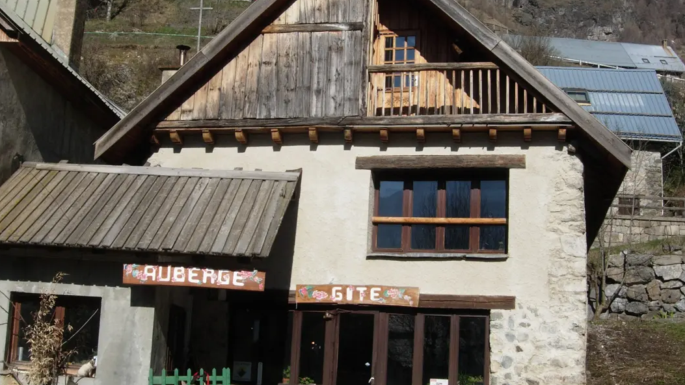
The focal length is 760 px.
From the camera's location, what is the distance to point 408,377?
1286cm

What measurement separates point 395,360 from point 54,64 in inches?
342

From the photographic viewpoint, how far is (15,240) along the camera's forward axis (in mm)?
11830

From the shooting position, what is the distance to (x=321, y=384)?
42.7 feet

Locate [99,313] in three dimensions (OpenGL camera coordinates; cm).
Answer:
(-398, -199, -1238)

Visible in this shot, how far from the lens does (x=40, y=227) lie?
12.2 meters

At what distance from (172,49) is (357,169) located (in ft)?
115

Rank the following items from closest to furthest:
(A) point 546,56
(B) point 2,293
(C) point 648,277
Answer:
(B) point 2,293 → (C) point 648,277 → (A) point 546,56

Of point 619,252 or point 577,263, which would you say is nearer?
point 577,263

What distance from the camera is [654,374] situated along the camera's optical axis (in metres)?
14.3

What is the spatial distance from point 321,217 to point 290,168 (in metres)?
1.13

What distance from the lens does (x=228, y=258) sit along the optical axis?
1234 cm

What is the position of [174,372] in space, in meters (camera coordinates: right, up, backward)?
(-2.65, -2.85, -11.94)

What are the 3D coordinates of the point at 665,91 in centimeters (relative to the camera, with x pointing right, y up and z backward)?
(1946, 609, -4616)

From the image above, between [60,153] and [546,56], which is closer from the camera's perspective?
[60,153]

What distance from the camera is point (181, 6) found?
55.8 meters

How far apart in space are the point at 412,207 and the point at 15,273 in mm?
6812

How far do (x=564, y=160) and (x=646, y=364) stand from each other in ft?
16.5

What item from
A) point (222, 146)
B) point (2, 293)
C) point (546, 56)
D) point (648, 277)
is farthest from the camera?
point (546, 56)

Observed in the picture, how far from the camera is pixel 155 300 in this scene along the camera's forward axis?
11906 mm

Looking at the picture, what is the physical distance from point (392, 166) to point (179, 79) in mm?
4201

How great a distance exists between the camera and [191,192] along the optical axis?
1317 centimetres

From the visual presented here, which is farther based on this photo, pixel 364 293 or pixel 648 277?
pixel 648 277
